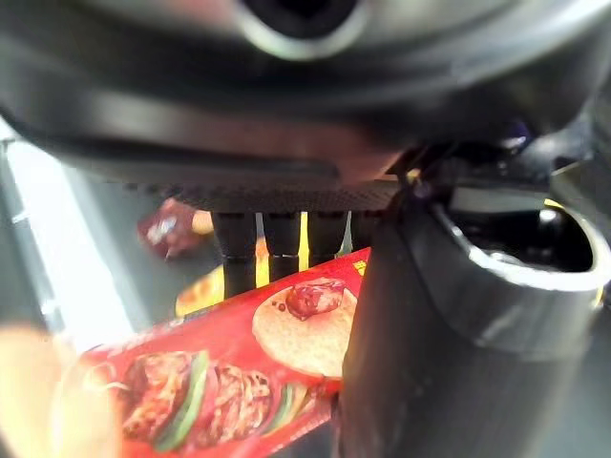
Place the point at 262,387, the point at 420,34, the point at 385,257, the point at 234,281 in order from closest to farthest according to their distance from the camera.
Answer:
the point at 420,34
the point at 385,257
the point at 262,387
the point at 234,281

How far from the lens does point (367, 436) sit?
0.072 metres

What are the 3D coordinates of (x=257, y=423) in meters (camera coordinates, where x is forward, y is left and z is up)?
(0.084, 0.018, -0.053)

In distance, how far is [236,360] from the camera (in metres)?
0.090

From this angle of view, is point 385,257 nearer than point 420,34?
No

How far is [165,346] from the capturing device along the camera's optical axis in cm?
9.1

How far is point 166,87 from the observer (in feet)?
0.152

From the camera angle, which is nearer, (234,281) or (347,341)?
(347,341)

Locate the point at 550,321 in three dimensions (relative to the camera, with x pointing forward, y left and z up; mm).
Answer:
(50, -40, -14)

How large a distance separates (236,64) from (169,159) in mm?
23

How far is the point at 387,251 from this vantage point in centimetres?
6.5

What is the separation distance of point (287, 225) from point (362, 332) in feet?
0.228

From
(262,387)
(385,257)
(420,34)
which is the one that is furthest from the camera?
(262,387)

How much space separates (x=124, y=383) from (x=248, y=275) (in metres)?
0.064

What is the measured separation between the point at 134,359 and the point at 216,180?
0.218 feet

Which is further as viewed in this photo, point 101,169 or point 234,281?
point 234,281

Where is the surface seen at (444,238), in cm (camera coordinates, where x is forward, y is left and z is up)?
(5.4, -2.3, 0.0)

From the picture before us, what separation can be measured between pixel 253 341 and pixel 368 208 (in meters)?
0.056

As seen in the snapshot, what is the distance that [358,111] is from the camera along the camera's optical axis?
0.157ft

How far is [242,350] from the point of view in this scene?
92mm

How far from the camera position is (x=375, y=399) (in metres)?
0.070

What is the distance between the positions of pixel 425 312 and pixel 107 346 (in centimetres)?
9.8

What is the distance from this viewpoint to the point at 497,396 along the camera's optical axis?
0.057 meters
